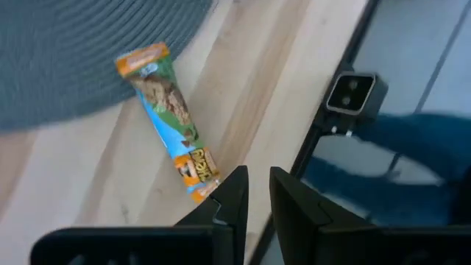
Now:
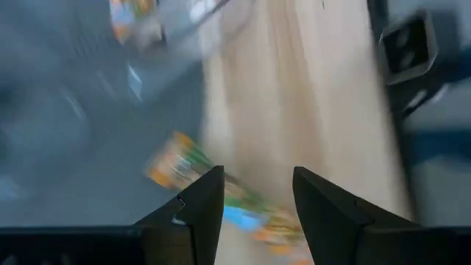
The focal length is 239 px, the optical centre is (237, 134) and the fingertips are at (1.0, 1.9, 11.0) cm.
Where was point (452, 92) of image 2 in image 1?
[352, 138]
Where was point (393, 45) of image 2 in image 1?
[345, 85]
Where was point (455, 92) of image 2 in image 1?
[353, 139]
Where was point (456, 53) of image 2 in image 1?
[375, 113]
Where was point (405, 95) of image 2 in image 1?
[329, 122]
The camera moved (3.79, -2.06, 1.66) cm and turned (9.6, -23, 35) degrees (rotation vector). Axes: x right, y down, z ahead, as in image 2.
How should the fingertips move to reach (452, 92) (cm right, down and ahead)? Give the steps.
Same point in image 1: (352, 138)
Lens distortion: small, but the parallax is too slight for a reliable depth
Depth by eye ≈ 18.2 cm
Right of the camera ≈ 16.6 cm
Down from the camera ≈ -3.3 cm
From the fingertips = (right, down, depth) - fingertips = (16.6, -3.3, 18.2) - (1.0, 1.9, 11.0) = (15.6, -5.2, 7.2) cm
Between the fingers? no
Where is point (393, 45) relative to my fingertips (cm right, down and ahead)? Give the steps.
Same point in image 1: (345, 85)
Lens distortion: small, but the parallax is too slight for a reliable depth
Depth by eye ≈ 19.1 cm
Right of the camera ≈ 12.6 cm
Down from the camera ≈ -7.2 cm
From the fingertips = (right, down, depth) - fingertips = (12.6, -7.2, 19.1) - (1.0, 1.9, 11.0) = (11.6, -9.1, 8.1) cm
Between the fingers? no
